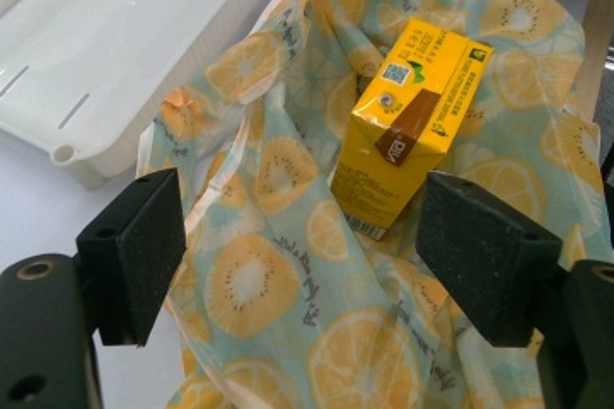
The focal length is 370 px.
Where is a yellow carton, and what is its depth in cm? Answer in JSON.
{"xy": [408, 113], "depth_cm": 14.6}
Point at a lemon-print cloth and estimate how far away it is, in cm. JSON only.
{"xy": [324, 326], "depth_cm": 15.2}
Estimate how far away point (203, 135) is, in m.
0.246
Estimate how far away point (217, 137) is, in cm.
24.3
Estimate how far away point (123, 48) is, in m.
0.304
